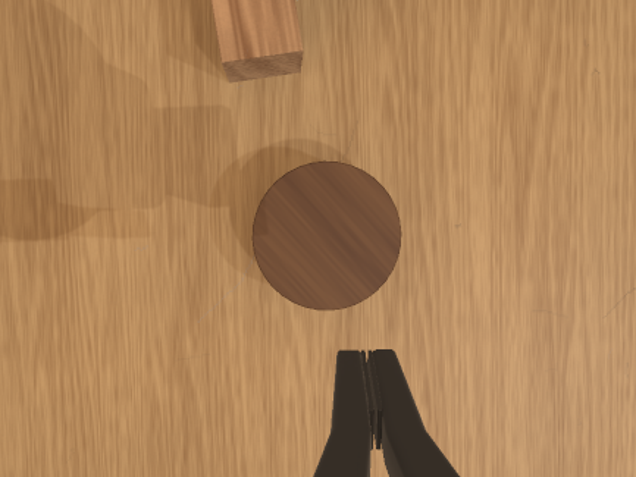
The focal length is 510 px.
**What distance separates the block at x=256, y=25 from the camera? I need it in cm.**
Roughly 18 cm

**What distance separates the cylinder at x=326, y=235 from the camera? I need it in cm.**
Roughly 19 cm

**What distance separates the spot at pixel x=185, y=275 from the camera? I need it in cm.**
Roughly 21 cm

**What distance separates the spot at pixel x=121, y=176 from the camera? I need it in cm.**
Roughly 21 cm

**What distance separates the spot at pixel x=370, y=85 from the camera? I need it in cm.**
Roughly 21 cm

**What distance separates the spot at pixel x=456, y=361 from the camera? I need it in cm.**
Roughly 22 cm

